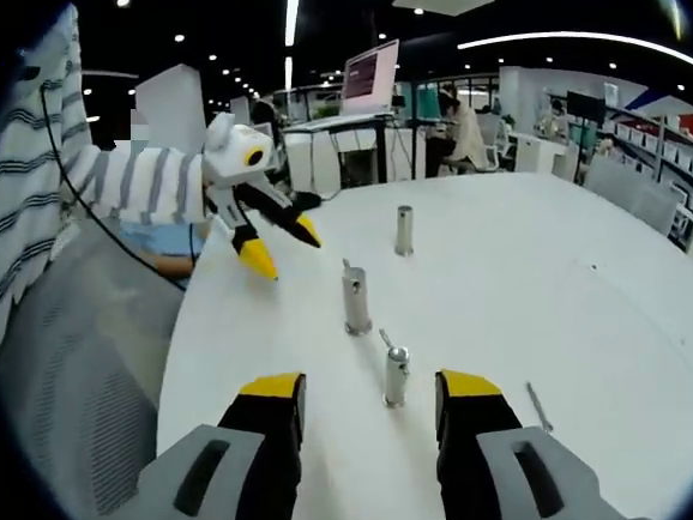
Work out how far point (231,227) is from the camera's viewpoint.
25.3 centimetres from the camera.
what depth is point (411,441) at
13.9 centimetres, roughly.
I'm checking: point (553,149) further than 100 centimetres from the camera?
Yes
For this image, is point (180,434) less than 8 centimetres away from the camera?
No
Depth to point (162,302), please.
26.9 centimetres or so.
